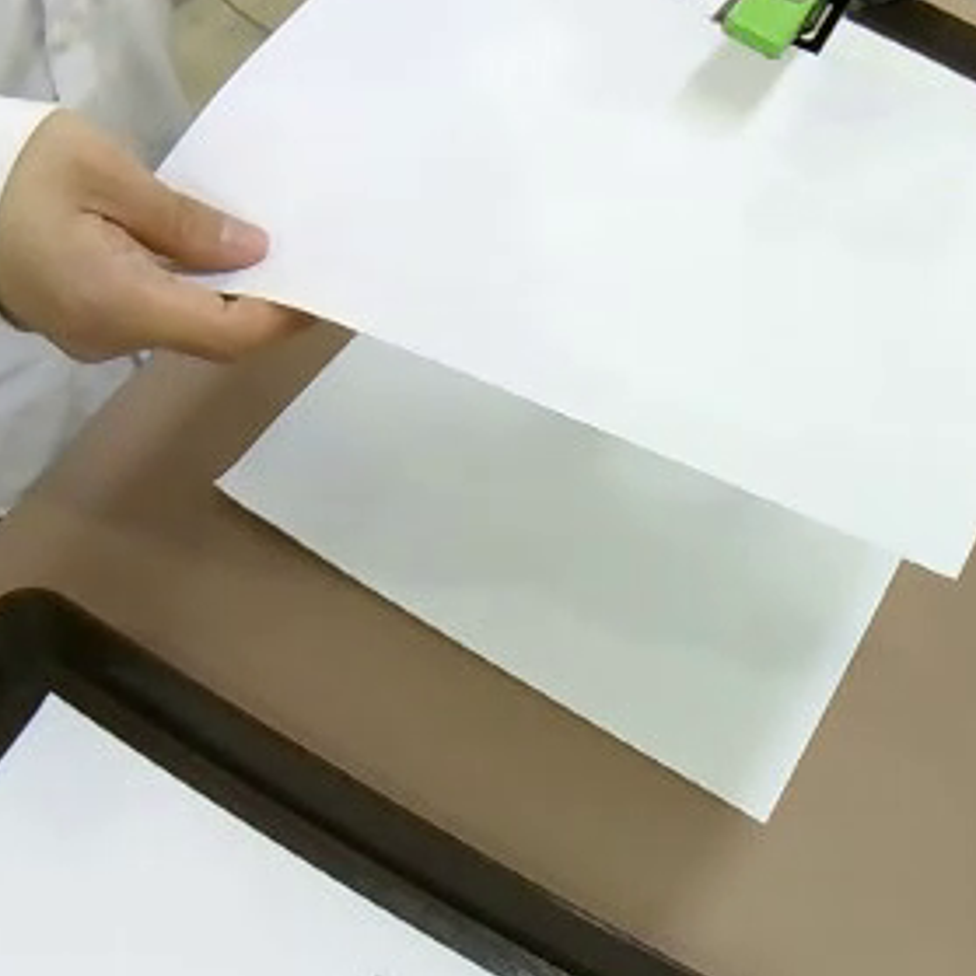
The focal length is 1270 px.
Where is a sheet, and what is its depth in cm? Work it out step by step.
Position in the image: (673, 606)
Edge pixels: (293, 406), (831, 691)
Span in the image = √((831 − 293)² + (691 − 406)²) = 609 px
Actual span ≈ 29.3 cm
Depth = focal length × actual span / span in the image = 1270 × 29.3 / 609 = 61.1 cm
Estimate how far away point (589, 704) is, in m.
0.56
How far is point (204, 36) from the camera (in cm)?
204.0
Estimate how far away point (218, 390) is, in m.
0.59
